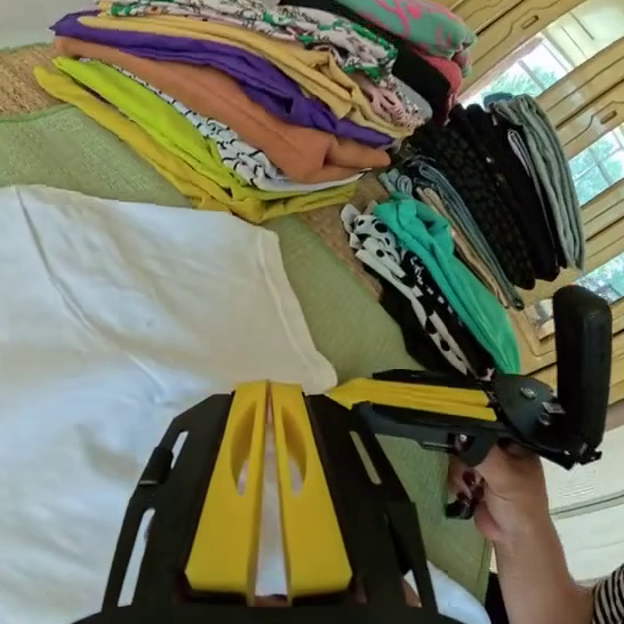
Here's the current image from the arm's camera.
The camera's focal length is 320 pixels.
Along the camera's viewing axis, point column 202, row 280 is 26 centimeters out.
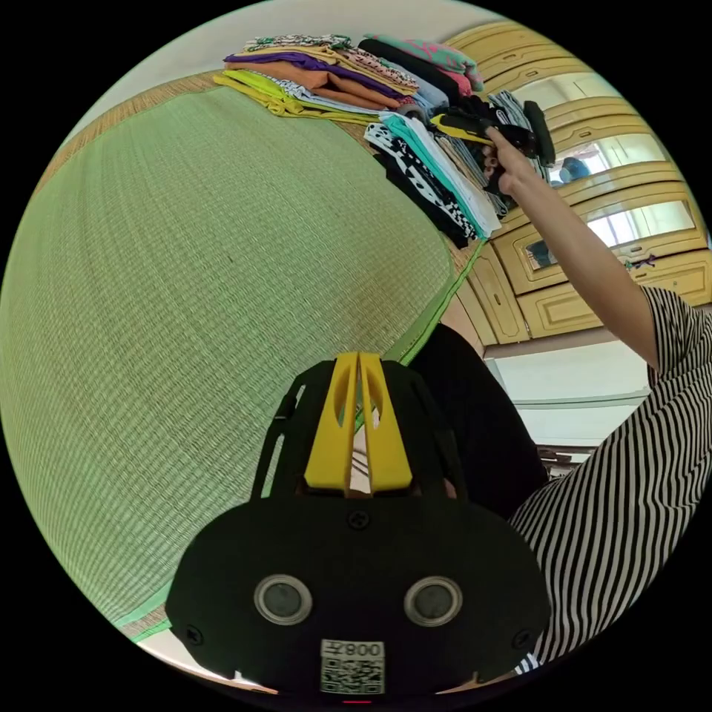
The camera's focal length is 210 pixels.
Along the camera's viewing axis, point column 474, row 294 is 127 centimeters out.
